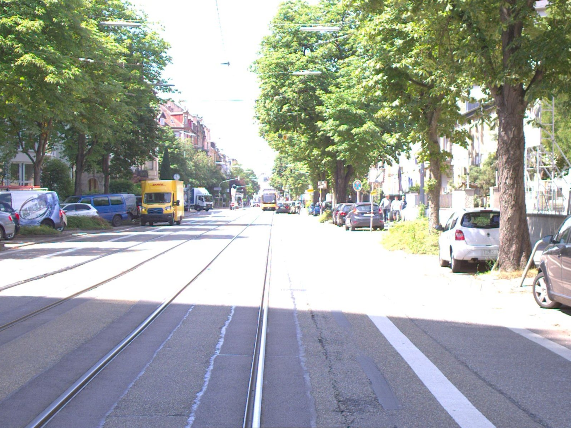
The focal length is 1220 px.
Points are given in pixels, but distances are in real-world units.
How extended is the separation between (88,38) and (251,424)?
4259cm

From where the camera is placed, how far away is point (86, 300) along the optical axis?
1872 cm

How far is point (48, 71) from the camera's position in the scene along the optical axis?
4396 centimetres

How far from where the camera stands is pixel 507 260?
2769cm

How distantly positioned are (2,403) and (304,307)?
9.08 meters

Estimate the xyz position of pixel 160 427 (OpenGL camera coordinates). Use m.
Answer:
(-0.86, -1.46, -8.45)

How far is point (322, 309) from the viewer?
1770 cm

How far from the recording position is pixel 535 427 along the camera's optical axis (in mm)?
8719

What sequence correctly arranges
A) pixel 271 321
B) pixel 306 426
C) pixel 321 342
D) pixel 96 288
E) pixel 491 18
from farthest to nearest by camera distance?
pixel 491 18 > pixel 96 288 > pixel 271 321 > pixel 321 342 > pixel 306 426

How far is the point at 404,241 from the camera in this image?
41.1 metres

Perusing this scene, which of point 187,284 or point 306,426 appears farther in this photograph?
point 187,284

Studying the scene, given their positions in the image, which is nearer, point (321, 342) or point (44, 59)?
point (321, 342)

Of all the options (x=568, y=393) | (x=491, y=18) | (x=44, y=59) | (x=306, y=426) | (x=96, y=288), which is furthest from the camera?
(x=44, y=59)

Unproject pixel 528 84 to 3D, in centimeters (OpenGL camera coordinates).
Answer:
(463, 245, -2328)

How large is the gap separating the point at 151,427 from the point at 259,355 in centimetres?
416

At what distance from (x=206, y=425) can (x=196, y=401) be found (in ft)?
2.91

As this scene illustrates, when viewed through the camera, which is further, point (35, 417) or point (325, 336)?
point (325, 336)

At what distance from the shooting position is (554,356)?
13.1 m

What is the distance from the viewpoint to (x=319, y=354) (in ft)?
41.4

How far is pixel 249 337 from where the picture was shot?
549 inches

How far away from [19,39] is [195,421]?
3703cm

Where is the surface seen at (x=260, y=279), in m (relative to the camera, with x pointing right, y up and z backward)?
(-0.50, -1.29, -24.04)

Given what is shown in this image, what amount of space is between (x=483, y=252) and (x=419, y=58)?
9764 millimetres
